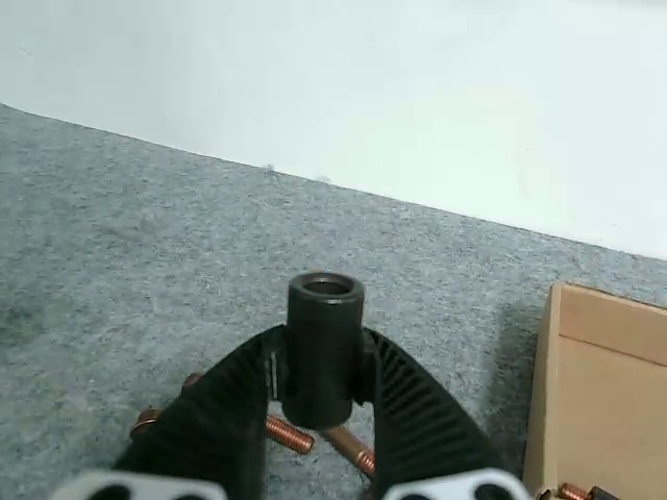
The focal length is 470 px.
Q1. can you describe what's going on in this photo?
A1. a gripper with dark ribbed fingers is holding a black hollow cylinder over a grey, carpet-like surface. some copper-coloured bolts or screws lie below it, and an open cardboard box with a few more parts in it sits on the right. the background is plain white.

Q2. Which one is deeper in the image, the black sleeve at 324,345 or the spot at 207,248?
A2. The spot at 207,248 sits farther back.

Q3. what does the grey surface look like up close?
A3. it has a mottled, speckled look, a bit like felt or carpet.

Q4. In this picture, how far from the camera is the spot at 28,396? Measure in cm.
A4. Around 24.3 centimetres.

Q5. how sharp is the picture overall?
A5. a bit soft and grainy

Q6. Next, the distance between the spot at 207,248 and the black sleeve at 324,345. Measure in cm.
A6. About 27.2 centimetres.

